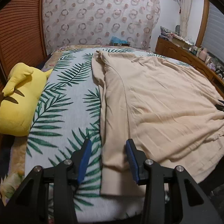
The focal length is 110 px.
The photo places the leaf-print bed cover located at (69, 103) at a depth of 169 mm.
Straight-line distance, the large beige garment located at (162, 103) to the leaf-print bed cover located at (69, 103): 173 mm.
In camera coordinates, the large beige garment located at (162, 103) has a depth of 191 mm.
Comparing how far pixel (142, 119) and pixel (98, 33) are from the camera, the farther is pixel (98, 33).
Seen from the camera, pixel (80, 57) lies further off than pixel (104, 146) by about 179 mm.
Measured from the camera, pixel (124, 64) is 267 mm away.
